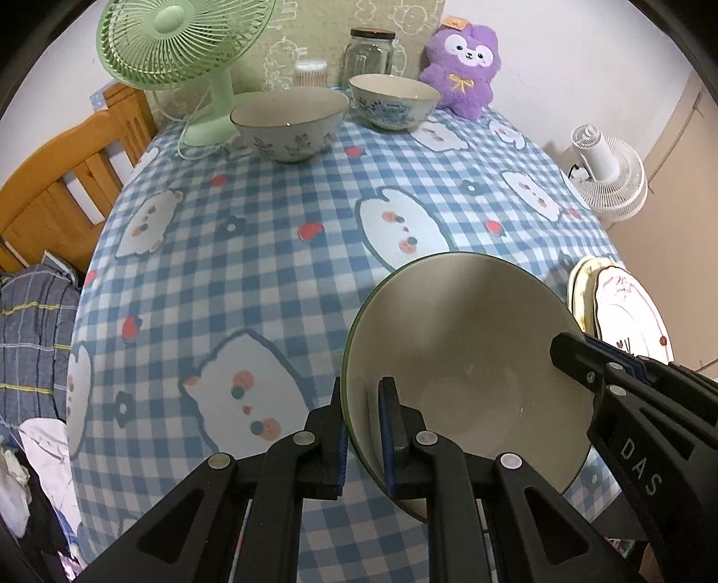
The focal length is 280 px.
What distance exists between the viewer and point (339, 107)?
0.781 feet

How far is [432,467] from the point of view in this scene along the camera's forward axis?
0.066 m

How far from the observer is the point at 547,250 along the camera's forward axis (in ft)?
0.818

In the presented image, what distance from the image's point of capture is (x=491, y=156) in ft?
1.078

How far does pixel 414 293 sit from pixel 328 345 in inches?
3.20

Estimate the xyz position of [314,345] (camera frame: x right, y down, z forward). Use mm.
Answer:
(-33, 22, 185)

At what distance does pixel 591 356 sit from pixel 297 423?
0.171m

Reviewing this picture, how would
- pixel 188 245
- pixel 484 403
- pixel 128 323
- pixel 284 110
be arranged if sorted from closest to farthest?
pixel 484 403 < pixel 128 323 < pixel 188 245 < pixel 284 110

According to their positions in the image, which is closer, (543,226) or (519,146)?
(543,226)

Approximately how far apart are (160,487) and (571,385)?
268 mm

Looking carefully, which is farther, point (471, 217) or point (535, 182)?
point (535, 182)

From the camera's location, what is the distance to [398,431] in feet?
0.261

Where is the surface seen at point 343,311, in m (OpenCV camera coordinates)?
(-0.014, -0.001, 0.199)

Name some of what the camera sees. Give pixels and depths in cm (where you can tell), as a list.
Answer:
- dark-rimmed cream bowl (471,359): 15.0 cm
- purple plush toy (461,58)
- green desk fan (180,49)
- wooden chair (58,188)
- glass jar (370,51)

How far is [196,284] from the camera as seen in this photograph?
0.646ft

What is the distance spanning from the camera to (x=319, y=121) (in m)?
0.202

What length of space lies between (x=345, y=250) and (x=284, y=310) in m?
0.071

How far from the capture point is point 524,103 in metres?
0.456
